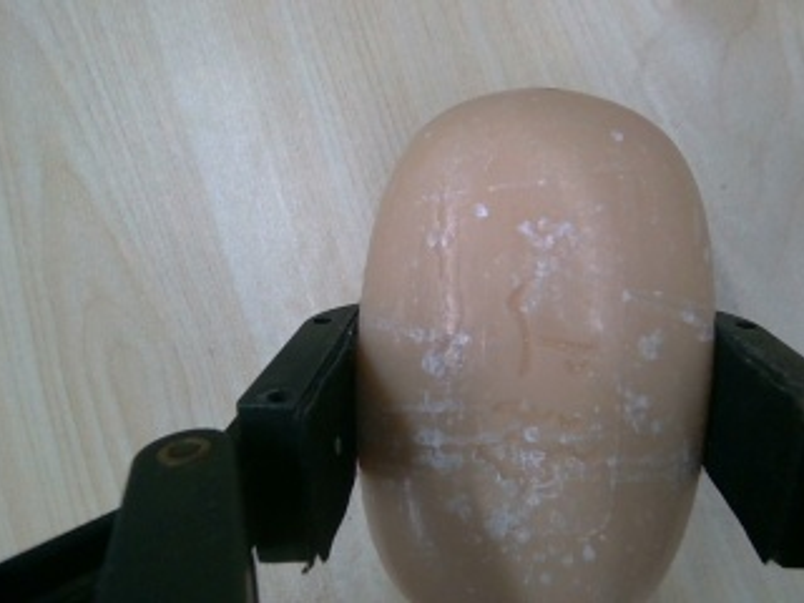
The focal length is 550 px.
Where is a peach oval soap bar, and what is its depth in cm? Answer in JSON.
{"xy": [536, 332], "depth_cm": 6.8}
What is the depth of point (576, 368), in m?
0.068
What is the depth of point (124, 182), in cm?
14.3
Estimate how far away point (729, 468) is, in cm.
7.7
